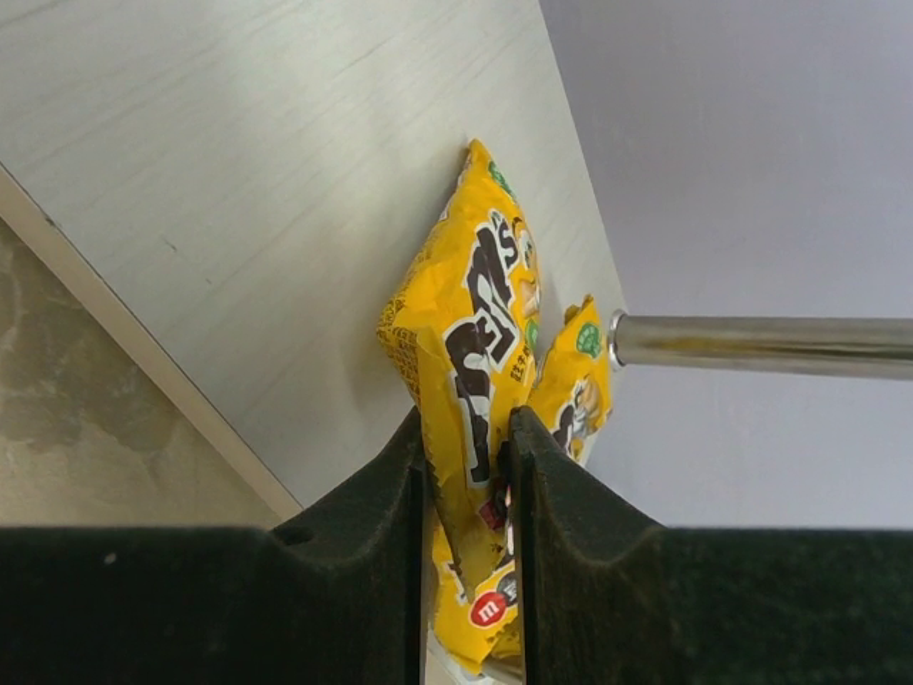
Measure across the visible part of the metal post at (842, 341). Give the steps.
True span: about 2.4 cm
Endpoints: (841, 375), (843, 318)
Span in pixels = sqrt((843 - 841)^2 + (375 - 318)^2) = 57 px
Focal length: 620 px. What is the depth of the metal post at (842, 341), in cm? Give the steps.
Distance from the camera = focal length * true span / span in pixels = 620 * 2.4 / 57 = 26.1 cm
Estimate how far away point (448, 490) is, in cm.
12.2
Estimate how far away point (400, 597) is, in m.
0.07
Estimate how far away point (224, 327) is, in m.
0.13
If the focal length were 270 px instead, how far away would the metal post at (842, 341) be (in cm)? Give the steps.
Distance from the camera = focal length * true span / span in pixels = 270 * 2.4 / 57 = 11.4 cm
